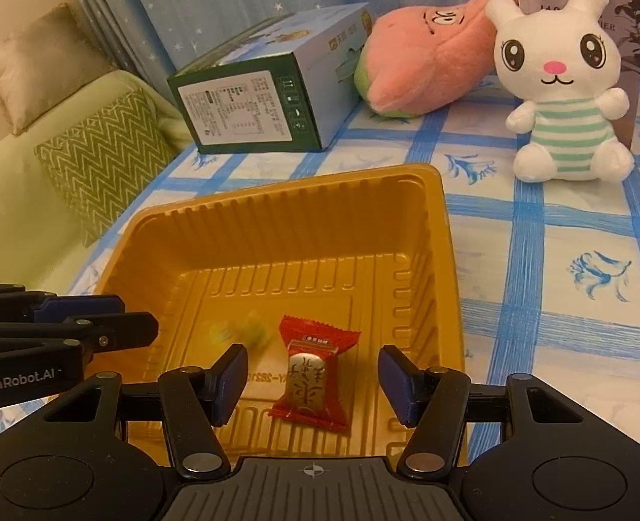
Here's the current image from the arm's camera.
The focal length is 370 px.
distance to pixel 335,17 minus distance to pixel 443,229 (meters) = 0.224
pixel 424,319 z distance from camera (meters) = 0.210
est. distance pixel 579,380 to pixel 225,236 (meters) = 0.292
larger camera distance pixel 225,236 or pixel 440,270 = pixel 225,236
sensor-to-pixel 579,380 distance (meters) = 0.191
